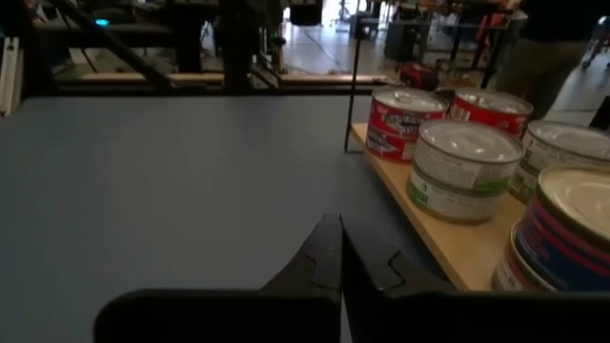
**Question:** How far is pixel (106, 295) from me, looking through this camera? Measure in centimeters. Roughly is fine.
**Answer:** 24

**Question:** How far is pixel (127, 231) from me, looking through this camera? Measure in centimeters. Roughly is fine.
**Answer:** 30

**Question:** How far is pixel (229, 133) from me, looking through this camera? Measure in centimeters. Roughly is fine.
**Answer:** 49

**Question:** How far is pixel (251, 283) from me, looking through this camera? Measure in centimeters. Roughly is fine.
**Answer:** 26

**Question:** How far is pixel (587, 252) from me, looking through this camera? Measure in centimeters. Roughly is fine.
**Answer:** 14

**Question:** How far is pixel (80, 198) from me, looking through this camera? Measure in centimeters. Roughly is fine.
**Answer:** 34

